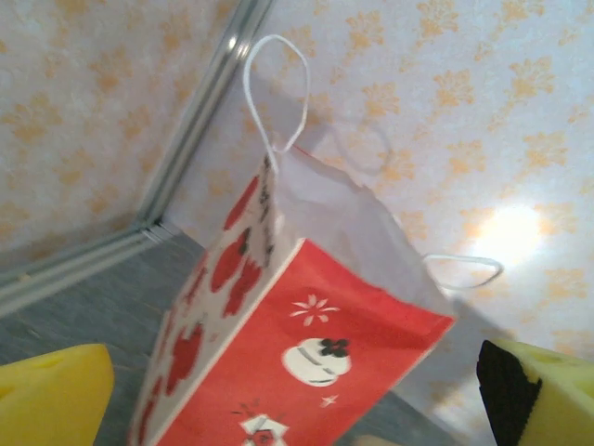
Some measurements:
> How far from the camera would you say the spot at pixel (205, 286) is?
291 mm
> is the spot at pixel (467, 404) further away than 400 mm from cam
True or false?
true
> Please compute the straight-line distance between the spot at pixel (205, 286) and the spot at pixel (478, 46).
452 mm
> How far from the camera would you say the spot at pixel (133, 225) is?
591 mm
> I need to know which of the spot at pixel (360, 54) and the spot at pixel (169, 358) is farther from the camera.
the spot at pixel (360, 54)
